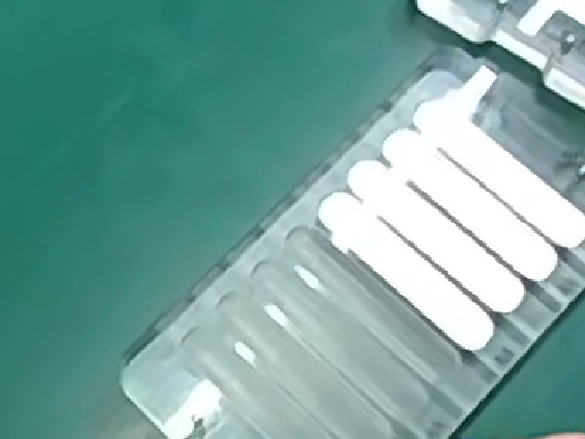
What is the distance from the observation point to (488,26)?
0.293 meters

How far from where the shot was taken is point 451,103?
0.912 ft

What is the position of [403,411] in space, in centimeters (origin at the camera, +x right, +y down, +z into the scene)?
(2.6, 4.5, 25.0)

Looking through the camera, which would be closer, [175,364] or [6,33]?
[175,364]

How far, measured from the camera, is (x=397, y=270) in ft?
0.860

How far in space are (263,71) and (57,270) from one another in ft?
0.252

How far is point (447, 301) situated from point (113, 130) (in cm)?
9.8

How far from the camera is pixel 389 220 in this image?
0.266 meters

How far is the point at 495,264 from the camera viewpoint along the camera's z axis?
0.263 meters

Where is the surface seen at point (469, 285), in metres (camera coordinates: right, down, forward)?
(0.043, 0.016, 0.261)

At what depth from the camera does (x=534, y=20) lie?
290 mm

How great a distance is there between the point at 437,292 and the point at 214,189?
0.204 feet

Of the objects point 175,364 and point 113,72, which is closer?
point 175,364

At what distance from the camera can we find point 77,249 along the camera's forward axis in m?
0.269

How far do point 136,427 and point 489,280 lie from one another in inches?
3.66

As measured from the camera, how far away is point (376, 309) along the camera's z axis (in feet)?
0.849

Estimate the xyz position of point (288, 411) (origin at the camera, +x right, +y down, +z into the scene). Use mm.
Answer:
(-1, 45, 249)

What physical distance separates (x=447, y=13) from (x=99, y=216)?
0.110 m

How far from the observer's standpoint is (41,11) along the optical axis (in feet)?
0.959

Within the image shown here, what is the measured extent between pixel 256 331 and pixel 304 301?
1.4cm
